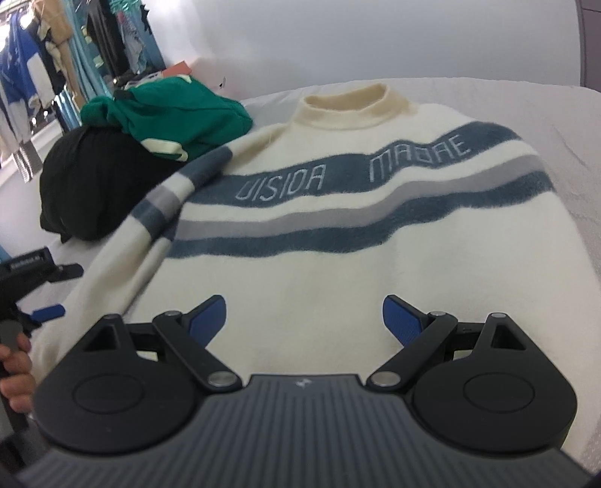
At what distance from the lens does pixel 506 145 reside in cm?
21.3

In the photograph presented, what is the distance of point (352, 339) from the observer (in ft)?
0.510

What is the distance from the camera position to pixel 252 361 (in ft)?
0.530

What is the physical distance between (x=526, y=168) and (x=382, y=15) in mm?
1504

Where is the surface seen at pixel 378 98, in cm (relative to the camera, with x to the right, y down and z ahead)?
(12.3, -23.0, 41.0)

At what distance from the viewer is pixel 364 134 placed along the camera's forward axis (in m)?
0.383

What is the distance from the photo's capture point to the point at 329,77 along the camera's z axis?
148.8 centimetres

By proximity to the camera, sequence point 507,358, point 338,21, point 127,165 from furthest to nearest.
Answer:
point 338,21 > point 127,165 > point 507,358

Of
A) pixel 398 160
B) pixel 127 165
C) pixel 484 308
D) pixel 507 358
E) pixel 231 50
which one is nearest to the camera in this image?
pixel 507 358

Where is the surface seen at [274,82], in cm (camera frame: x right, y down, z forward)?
(-19.5, -100.9, 161.6)

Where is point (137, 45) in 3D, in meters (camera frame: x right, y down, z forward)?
(-0.987, -1.137, 1.130)

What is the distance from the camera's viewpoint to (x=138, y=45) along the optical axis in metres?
1.132

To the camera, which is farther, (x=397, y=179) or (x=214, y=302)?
(x=397, y=179)

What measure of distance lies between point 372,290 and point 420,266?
0.037m

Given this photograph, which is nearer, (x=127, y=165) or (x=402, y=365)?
(x=402, y=365)

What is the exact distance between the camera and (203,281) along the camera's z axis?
229mm

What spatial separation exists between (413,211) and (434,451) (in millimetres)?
202

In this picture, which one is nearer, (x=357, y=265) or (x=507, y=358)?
(x=507, y=358)

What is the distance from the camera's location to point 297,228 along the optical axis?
24.8 centimetres

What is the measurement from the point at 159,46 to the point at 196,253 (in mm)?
2312

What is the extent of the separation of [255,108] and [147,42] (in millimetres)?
1387

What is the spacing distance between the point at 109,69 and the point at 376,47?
158.5cm

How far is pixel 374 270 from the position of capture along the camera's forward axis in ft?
0.619
